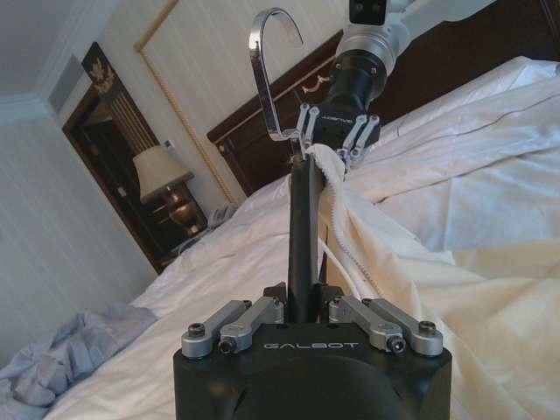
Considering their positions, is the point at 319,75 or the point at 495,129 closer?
the point at 495,129

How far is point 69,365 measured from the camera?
800 mm

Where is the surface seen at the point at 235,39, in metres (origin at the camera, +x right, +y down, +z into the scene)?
(-0.274, -1.052, 2.068)

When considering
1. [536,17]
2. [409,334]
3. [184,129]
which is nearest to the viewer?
[409,334]

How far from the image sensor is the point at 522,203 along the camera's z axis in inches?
19.30

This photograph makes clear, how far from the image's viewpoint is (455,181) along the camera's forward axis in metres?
0.680

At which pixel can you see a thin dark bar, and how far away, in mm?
(301, 227), 239 mm

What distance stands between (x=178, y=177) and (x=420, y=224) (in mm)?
2163

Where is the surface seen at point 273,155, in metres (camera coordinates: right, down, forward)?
(-0.052, -0.382, 2.234)

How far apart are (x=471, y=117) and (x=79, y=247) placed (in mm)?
3426

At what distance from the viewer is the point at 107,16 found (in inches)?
98.27

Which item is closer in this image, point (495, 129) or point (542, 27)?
point (495, 129)

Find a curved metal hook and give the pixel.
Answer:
(263, 84)

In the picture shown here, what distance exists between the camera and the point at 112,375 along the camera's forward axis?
0.708m

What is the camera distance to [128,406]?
54.6 cm

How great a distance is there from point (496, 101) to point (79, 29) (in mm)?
3041

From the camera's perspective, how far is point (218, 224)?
240.1cm

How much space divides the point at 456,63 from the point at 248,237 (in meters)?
1.222

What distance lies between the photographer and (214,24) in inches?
82.43
